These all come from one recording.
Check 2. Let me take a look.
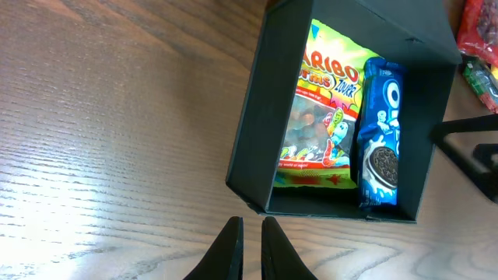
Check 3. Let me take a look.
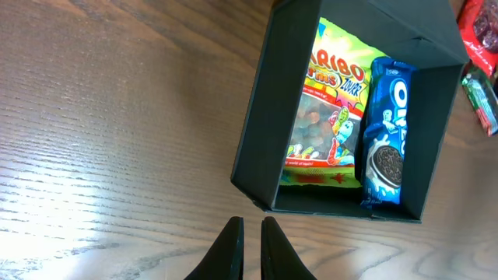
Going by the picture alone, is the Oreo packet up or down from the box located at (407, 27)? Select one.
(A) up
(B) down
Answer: (B) down
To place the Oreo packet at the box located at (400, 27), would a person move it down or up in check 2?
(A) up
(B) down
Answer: (A) up
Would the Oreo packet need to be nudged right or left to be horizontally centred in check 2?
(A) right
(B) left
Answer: (B) left
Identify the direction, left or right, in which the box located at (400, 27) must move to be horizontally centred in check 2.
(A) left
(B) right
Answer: (A) left
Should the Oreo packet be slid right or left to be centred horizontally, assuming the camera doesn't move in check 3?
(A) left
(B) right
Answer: (A) left
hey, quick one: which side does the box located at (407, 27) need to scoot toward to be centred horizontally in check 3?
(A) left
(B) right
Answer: (A) left
